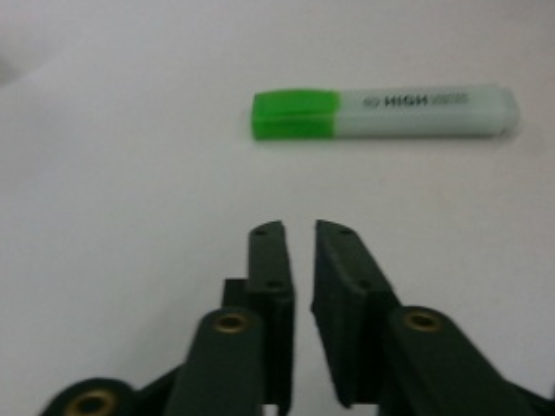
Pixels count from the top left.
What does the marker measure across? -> Maybe 0.9 inches.
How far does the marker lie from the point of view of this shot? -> About 7.8 inches from the camera.
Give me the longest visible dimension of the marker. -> Roughly 4.9 inches at its longest.
